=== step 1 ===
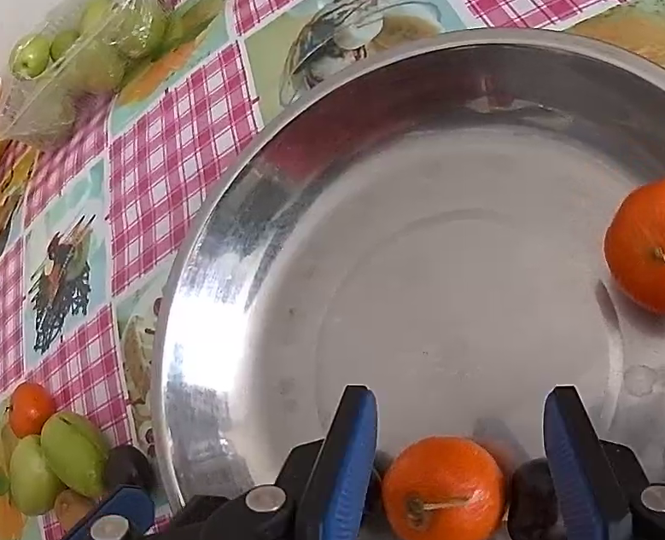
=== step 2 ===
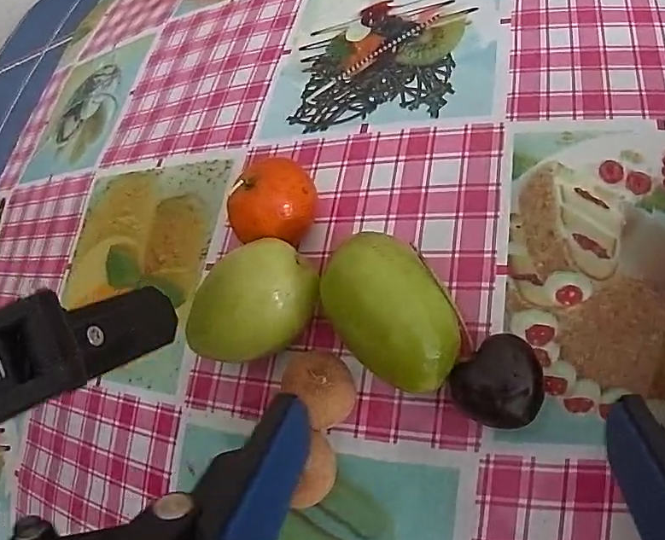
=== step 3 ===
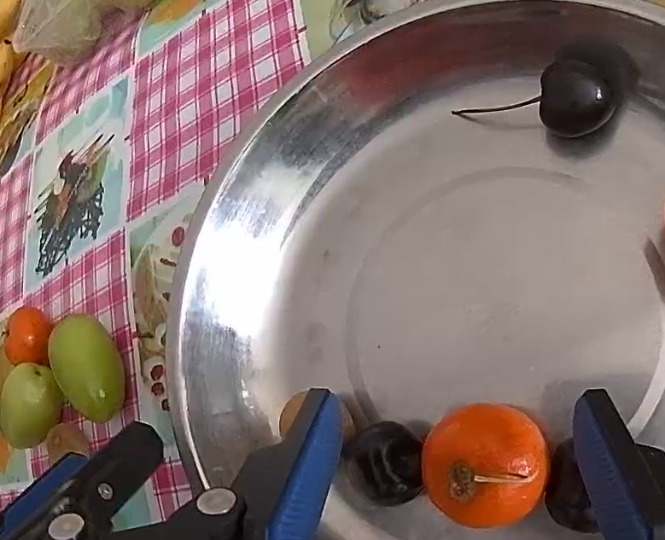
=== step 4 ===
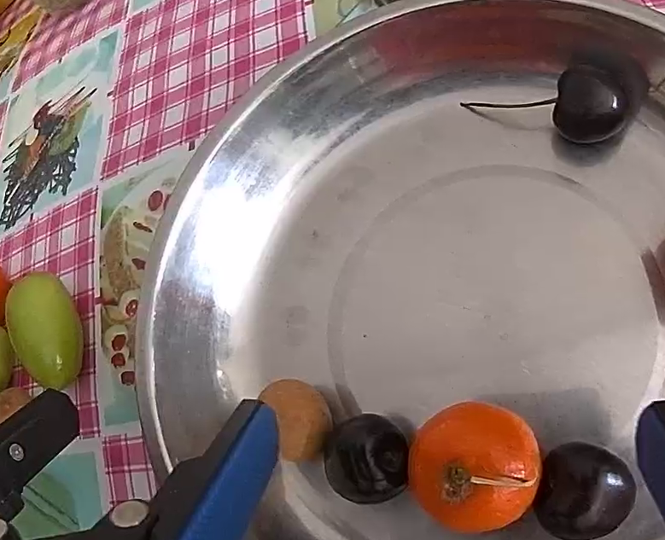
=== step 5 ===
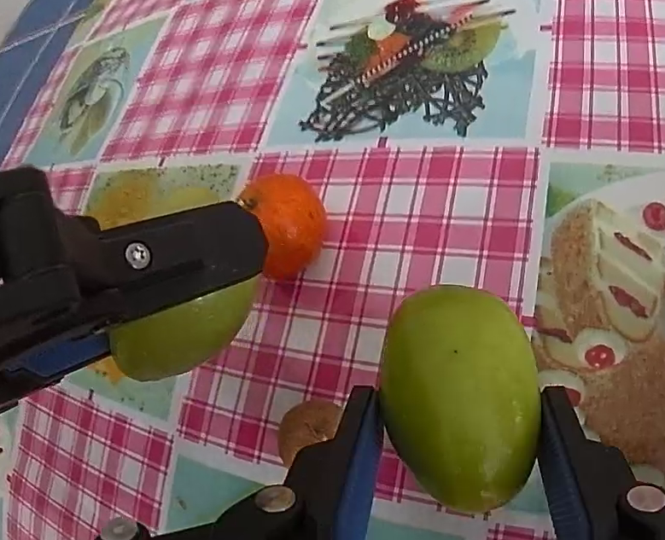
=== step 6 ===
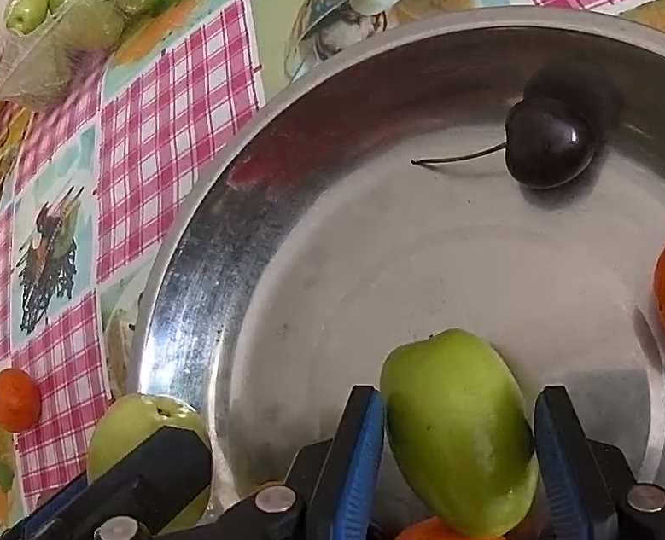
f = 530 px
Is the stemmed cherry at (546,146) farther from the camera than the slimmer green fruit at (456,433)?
Yes.

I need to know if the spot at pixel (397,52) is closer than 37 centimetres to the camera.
Yes.

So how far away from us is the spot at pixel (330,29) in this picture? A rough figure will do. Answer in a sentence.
It's 22 centimetres away.

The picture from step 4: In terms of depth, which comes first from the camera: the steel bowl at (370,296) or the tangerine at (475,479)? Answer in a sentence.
The tangerine is closest.

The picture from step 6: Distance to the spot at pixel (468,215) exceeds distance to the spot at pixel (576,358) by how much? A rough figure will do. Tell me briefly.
3 centimetres behind.

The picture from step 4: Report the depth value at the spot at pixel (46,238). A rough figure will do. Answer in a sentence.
I'd estimate 26 centimetres.

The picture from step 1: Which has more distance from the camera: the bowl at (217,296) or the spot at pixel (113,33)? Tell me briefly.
The spot at pixel (113,33), I'd say.

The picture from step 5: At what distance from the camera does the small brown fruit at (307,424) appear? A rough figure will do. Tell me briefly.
Around 15 centimetres.

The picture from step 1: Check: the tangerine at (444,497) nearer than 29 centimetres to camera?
Yes.

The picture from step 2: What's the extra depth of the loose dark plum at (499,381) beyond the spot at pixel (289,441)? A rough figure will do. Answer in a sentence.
My estimate is 3 centimetres.

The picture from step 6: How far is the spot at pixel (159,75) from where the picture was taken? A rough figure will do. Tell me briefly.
Approximately 29 centimetres.

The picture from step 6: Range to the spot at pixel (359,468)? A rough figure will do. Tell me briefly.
Maybe 9 centimetres.

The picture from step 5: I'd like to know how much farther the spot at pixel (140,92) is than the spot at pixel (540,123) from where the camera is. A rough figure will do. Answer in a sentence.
I'd say 13 centimetres.

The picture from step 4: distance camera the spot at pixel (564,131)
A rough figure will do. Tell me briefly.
Somewhere near 16 centimetres.

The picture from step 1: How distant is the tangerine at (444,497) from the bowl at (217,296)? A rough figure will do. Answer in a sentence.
It comes to 13 centimetres.

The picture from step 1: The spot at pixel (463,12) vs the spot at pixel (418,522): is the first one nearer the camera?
No.

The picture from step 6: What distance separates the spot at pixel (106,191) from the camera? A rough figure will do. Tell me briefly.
Approximately 28 centimetres.

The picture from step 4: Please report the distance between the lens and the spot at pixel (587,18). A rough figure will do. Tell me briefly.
Around 15 centimetres.

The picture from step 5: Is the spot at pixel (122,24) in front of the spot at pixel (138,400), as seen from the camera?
No.

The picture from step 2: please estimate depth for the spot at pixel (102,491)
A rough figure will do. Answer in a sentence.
It's 21 centimetres away.

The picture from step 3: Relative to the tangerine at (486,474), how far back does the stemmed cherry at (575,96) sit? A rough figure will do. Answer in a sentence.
My estimate is 3 centimetres.

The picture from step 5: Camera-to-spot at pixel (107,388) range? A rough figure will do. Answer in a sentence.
It's 22 centimetres away.

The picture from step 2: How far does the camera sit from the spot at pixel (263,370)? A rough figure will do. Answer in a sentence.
The spot at pixel (263,370) sits about 20 centimetres away.

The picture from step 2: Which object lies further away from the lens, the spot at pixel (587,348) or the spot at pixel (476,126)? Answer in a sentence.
It's the spot at pixel (476,126).

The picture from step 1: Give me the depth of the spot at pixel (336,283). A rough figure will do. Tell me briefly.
About 21 centimetres.

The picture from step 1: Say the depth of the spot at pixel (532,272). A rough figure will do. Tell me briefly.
Estimated at 17 centimetres.

